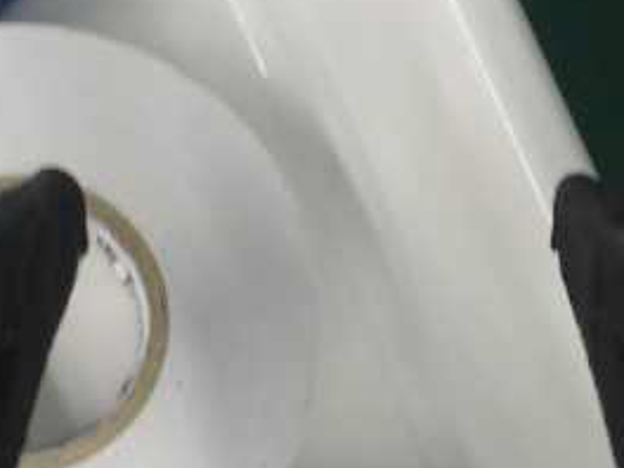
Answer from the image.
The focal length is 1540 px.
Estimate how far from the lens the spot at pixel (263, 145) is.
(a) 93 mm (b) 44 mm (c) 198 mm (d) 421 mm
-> c
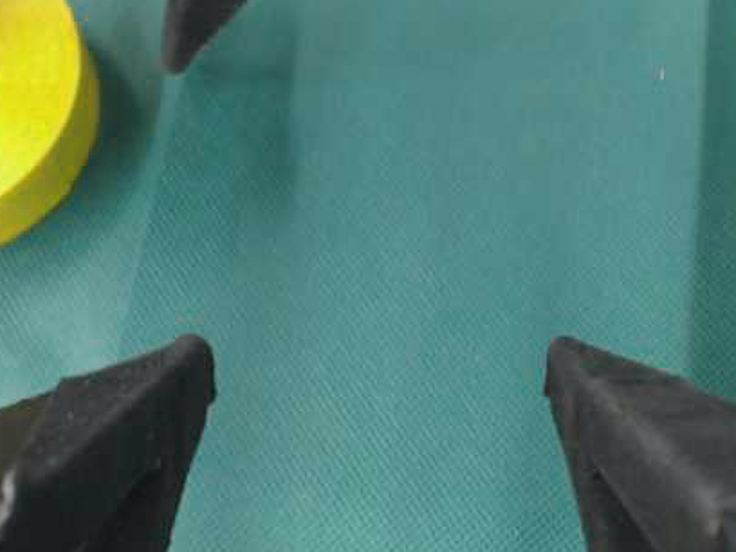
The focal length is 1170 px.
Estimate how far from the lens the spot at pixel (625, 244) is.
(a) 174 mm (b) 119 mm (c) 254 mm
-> c
